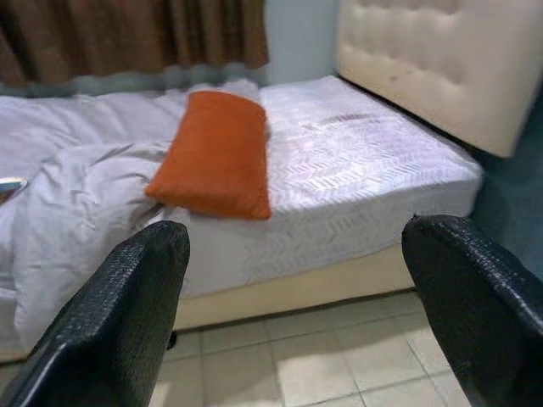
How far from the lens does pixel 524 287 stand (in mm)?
61

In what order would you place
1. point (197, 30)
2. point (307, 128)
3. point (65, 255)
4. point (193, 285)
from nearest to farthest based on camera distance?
1. point (65, 255)
2. point (193, 285)
3. point (307, 128)
4. point (197, 30)

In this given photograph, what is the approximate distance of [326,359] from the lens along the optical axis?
882 millimetres

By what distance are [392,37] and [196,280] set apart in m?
0.924

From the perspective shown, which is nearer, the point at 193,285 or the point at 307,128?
the point at 193,285

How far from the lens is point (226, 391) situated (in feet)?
2.720

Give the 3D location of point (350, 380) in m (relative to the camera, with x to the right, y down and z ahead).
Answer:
(0.187, 0.432, 0.836)

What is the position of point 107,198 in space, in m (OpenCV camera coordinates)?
(-0.340, -0.009, 0.700)

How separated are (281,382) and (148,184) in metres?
0.567

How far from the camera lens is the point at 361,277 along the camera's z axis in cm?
89.6

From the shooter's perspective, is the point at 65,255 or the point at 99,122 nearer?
the point at 65,255

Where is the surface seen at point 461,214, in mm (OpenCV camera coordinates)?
(482, 28, 880)

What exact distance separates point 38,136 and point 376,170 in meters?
0.990

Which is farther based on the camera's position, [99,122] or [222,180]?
[99,122]

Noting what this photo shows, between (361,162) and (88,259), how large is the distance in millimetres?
644

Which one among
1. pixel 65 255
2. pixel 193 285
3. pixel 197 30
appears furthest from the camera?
pixel 197 30

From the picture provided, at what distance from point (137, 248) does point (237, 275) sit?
73.6cm

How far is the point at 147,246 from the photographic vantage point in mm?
76

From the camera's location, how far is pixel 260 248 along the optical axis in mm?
770

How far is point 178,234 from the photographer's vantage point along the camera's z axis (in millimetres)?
95

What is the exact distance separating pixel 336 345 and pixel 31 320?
2.274ft

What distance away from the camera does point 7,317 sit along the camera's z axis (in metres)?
0.719

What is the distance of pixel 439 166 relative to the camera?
0.839m
